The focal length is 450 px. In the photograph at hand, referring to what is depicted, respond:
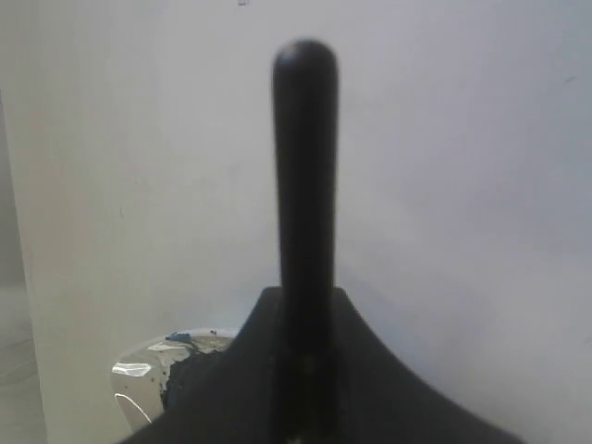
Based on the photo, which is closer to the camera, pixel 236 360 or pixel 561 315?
pixel 236 360

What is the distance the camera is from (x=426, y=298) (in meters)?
0.141

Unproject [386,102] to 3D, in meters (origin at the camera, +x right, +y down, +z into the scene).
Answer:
(0.027, -0.030, 0.136)

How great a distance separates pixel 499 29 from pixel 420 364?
0.103 meters

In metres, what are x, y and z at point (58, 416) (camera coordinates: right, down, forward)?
(-0.313, 0.284, 0.610)

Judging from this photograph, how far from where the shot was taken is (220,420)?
2.63 inches

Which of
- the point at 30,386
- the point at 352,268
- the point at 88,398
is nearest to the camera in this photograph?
the point at 352,268

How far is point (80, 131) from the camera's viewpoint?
12.58 inches

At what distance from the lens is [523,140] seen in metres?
0.111

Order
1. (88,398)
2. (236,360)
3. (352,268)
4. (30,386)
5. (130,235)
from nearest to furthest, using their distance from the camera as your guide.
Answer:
(236,360) → (352,268) → (130,235) → (88,398) → (30,386)

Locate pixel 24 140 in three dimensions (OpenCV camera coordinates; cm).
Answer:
(-24.8, -5.7, 42.2)

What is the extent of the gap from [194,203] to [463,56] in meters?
0.152

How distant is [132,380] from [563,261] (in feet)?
0.888

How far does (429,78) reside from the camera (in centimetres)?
12.5

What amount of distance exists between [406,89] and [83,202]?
0.292 meters

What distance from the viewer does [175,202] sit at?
0.245 meters

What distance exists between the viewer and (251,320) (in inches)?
4.04

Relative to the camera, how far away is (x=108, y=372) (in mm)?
402

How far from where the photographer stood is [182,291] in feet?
0.859

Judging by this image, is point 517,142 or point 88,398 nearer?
point 517,142
